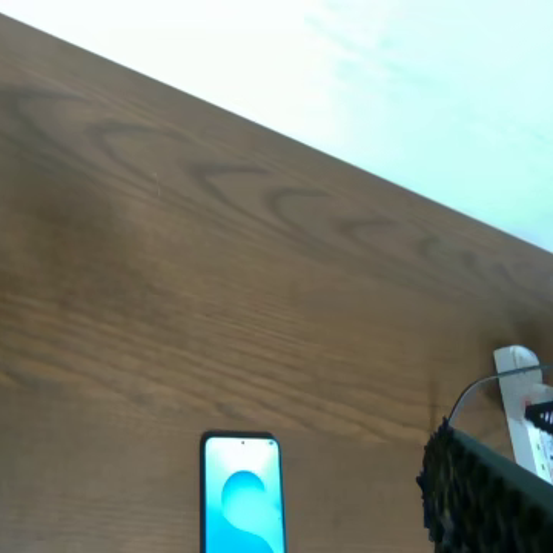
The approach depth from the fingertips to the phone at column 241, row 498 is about 22 centimeters.
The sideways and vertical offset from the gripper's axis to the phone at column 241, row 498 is 3 centimeters right and 27 centimeters down.
